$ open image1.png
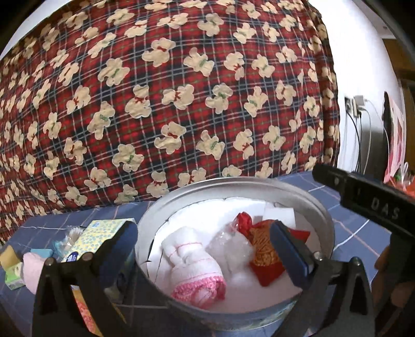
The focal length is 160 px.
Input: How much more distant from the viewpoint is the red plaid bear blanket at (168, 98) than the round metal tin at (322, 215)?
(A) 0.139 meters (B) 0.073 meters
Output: (A) 0.139 meters
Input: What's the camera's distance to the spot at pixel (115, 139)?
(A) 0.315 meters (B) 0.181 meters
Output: (A) 0.315 meters
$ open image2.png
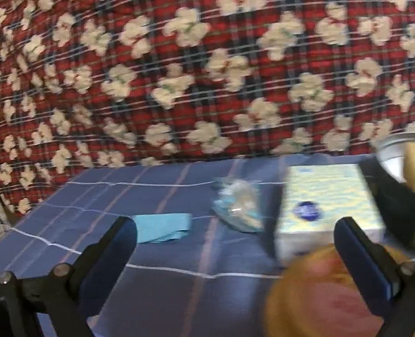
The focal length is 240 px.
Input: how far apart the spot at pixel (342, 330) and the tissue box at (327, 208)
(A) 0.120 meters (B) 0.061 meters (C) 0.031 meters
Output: (A) 0.120 meters
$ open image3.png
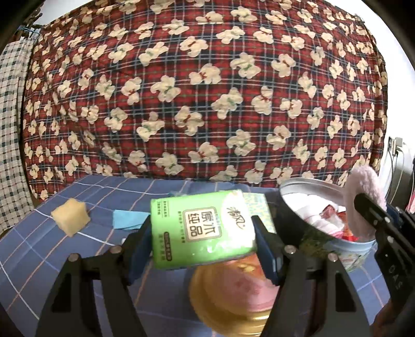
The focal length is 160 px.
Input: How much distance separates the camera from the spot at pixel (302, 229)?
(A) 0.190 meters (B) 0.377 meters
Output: (A) 0.190 meters
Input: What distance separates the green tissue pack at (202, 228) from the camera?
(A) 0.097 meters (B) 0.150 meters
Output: (A) 0.097 meters
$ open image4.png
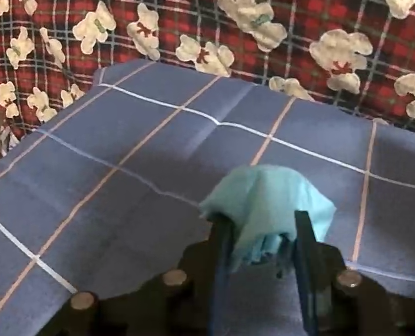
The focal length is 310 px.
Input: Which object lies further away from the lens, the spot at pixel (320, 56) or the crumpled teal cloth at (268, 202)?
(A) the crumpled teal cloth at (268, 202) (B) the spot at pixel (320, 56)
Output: (B) the spot at pixel (320, 56)
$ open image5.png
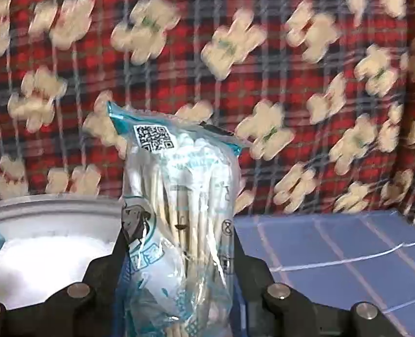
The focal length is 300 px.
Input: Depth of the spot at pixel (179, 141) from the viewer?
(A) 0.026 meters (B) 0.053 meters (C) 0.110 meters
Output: (C) 0.110 meters
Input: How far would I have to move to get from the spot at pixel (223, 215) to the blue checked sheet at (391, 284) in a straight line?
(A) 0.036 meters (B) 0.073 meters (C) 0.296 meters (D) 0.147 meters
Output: (C) 0.296 meters
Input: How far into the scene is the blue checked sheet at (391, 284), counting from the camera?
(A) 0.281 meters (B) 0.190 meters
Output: (A) 0.281 meters
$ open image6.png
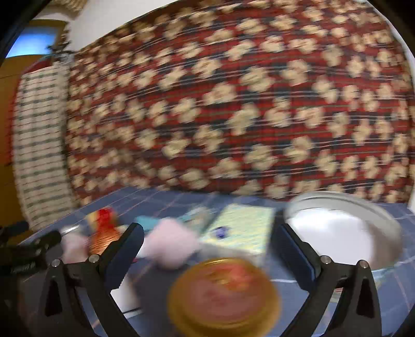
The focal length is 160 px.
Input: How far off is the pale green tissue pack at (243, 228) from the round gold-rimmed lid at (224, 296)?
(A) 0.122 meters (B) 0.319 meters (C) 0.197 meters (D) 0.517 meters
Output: (A) 0.122 meters
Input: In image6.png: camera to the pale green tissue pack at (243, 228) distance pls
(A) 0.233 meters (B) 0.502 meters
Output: (A) 0.233 meters
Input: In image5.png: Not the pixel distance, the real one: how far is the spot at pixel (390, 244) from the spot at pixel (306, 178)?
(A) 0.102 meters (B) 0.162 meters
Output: (B) 0.162 meters
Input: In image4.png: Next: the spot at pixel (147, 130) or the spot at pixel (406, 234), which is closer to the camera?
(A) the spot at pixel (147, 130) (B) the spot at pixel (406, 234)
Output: (B) the spot at pixel (406, 234)
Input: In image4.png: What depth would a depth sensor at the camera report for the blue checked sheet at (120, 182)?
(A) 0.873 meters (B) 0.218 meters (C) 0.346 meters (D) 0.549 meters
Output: (B) 0.218 meters
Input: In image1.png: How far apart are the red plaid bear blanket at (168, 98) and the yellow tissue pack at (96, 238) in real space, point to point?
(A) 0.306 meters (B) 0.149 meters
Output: (A) 0.306 meters
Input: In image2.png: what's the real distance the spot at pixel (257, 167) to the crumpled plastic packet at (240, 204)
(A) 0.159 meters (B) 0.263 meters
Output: (A) 0.159 meters
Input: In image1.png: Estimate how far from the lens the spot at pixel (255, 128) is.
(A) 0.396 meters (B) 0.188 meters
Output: (A) 0.396 meters
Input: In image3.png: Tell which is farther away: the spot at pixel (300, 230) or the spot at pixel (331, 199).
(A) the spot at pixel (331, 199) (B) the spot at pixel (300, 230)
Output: (A) the spot at pixel (331, 199)
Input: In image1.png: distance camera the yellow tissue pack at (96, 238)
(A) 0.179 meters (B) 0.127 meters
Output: (A) 0.179 meters
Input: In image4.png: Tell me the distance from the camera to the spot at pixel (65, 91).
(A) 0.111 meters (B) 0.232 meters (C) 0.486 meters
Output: (C) 0.486 meters
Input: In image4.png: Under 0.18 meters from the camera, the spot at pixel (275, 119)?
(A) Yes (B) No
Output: (B) No
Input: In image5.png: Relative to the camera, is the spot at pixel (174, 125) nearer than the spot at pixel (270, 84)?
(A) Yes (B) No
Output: (A) Yes
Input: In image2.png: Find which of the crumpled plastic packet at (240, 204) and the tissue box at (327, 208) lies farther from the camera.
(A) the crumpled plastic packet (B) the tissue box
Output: (A) the crumpled plastic packet
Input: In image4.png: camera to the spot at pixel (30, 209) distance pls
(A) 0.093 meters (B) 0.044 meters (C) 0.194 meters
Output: (C) 0.194 meters
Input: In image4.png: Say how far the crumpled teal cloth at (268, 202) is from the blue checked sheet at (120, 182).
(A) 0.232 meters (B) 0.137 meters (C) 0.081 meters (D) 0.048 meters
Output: (B) 0.137 meters
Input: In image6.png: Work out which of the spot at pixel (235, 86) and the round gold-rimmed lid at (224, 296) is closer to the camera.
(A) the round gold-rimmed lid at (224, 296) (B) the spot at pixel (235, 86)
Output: (A) the round gold-rimmed lid at (224, 296)
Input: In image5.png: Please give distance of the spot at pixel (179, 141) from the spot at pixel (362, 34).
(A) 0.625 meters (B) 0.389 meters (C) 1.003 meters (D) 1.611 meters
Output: (B) 0.389 meters
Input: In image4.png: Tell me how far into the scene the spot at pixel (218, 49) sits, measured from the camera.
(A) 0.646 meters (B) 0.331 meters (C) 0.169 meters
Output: (B) 0.331 meters
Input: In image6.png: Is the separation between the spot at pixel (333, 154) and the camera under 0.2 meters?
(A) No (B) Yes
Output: (A) No
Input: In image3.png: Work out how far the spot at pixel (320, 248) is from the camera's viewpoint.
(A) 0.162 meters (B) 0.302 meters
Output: (A) 0.162 meters
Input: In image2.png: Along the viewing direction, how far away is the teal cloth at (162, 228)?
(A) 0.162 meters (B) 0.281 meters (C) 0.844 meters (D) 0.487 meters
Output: (B) 0.281 meters
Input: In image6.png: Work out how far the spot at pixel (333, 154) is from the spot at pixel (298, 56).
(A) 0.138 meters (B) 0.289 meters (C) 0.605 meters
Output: (B) 0.289 meters
